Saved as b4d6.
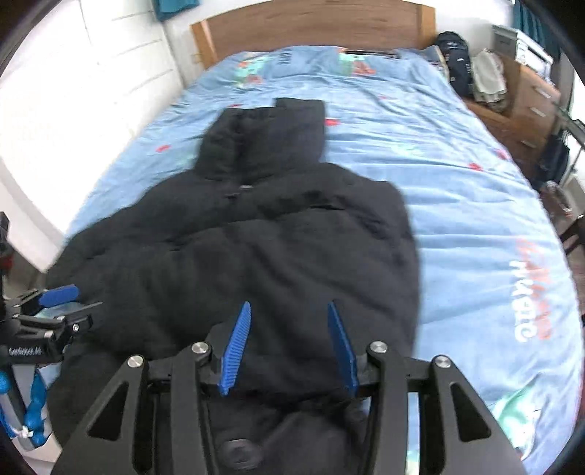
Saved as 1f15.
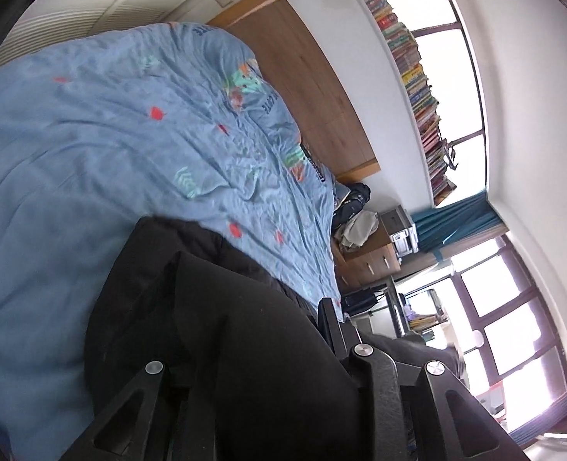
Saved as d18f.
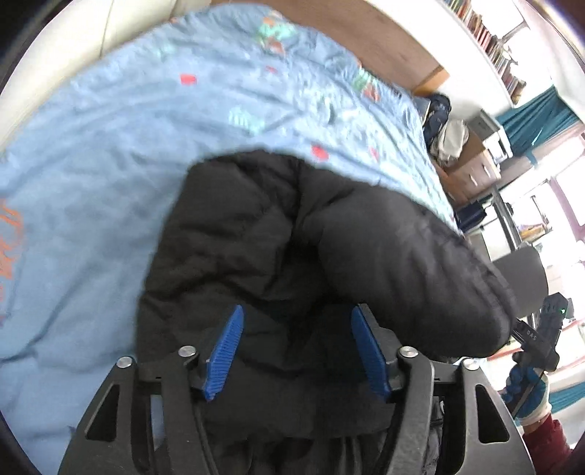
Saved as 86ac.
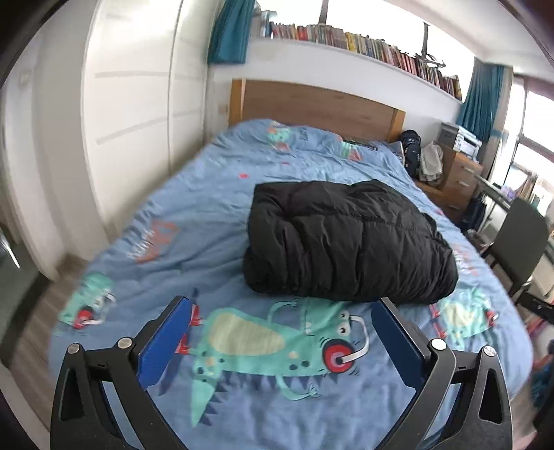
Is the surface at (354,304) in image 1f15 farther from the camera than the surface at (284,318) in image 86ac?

Yes.

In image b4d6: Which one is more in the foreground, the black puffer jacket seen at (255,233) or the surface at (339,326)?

The surface at (339,326).

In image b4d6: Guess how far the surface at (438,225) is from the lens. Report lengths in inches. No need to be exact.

12 inches.

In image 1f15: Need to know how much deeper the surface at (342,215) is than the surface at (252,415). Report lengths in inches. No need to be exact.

69 inches.

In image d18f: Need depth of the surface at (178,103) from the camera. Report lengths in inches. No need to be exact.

12 inches.

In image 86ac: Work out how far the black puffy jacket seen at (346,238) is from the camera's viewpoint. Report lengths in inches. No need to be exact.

15 inches.

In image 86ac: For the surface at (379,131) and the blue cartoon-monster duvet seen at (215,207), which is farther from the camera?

The surface at (379,131).

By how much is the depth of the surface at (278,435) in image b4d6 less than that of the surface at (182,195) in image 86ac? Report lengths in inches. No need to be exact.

21 inches.

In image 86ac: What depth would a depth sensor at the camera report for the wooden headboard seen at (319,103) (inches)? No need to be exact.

59 inches.

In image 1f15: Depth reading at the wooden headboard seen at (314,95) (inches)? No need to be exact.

53 inches.

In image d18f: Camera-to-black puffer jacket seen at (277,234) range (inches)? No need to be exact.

8 inches.

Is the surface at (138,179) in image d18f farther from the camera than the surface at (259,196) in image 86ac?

No.

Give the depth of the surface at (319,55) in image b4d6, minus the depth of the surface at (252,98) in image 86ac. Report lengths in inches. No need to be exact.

-26 inches.

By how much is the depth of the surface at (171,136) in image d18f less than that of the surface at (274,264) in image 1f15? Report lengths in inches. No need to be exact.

15 inches.

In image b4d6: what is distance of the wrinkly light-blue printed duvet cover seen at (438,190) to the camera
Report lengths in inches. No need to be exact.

13 inches.

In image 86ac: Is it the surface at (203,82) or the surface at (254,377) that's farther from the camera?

The surface at (203,82).

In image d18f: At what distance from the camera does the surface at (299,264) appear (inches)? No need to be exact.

8 inches.

